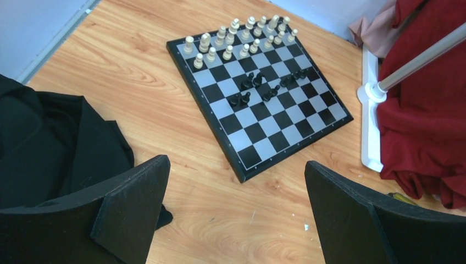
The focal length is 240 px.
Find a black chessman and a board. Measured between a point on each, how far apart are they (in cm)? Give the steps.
Black chessman: pixel (247, 84), depth ≈ 42.7 cm
Board: pixel (262, 130), depth ≈ 41.0 cm
Offset across the image ≈ 8.6 cm
Depth offset = 42.7 - 41.0 = 1.7 cm
Total distance = sqrt(offset across the image^2 + depth offset^2) = sqrt(8.6^2 + 1.7^2) = 8.8 cm
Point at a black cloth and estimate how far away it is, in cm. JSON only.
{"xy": [65, 148], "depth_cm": 26.9}
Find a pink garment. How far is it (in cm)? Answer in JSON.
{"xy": [376, 35], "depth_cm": 54.1}
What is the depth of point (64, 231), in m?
0.06
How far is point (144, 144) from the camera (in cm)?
36.1
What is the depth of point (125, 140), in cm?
33.8
